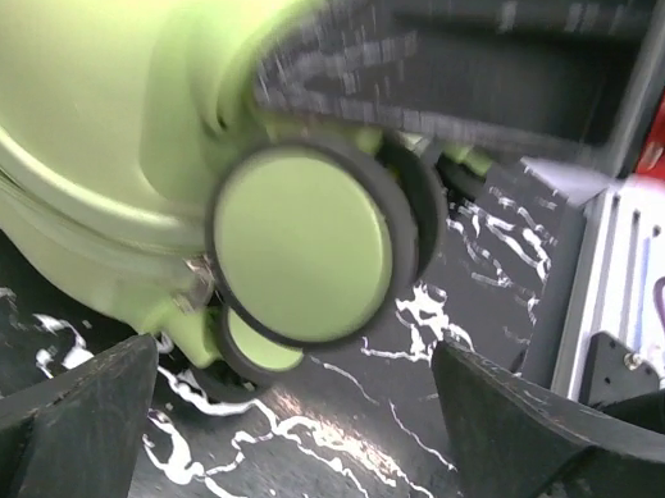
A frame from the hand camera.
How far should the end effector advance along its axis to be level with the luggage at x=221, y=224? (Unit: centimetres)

1.4

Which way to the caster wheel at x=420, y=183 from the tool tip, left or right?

right

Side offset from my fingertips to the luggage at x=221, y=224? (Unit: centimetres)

2.0 to the left

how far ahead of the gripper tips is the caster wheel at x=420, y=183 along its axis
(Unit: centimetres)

3.1

